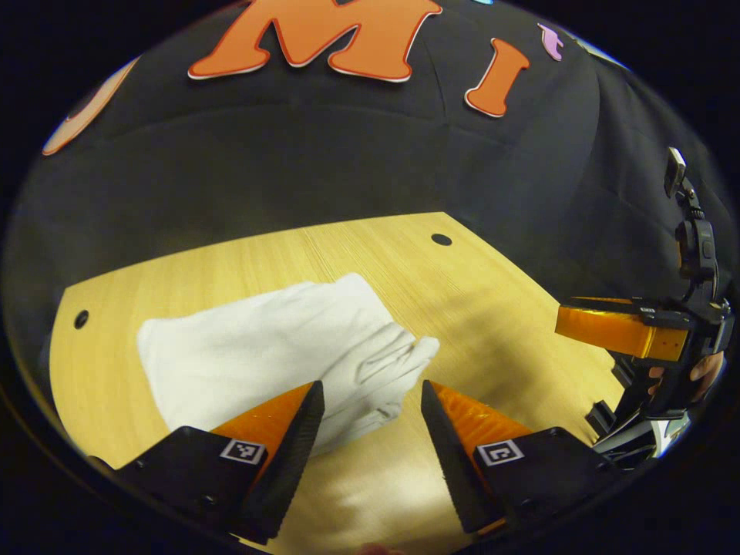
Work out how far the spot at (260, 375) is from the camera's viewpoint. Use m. 0.278 m.
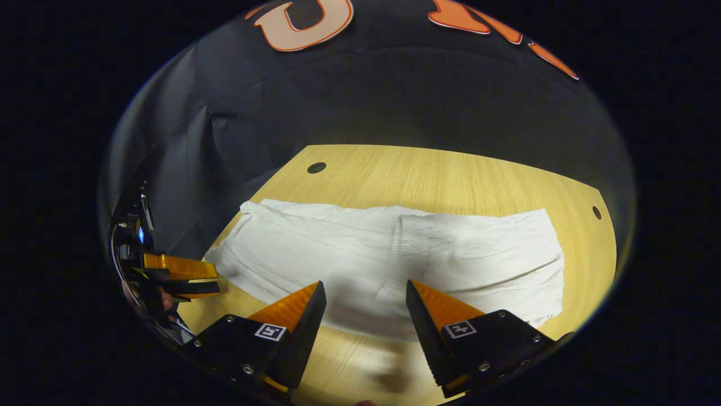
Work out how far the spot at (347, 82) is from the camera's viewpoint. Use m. 0.354 m.
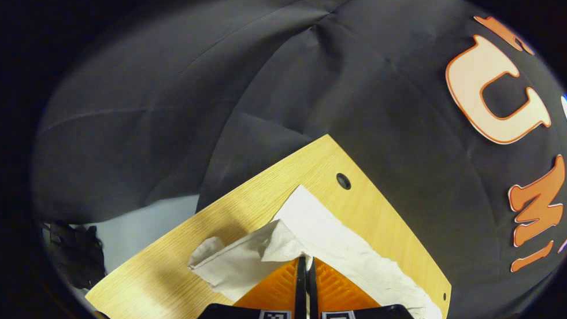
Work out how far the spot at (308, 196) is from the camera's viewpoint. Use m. 0.397 m.
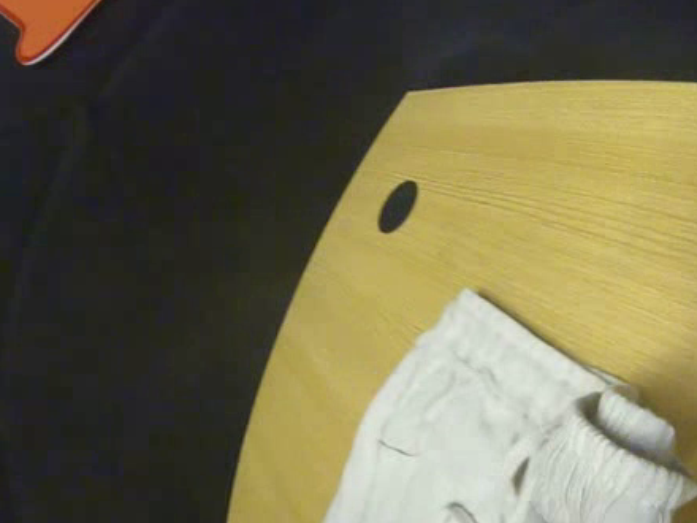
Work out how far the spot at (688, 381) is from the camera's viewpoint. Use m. 0.173 m.
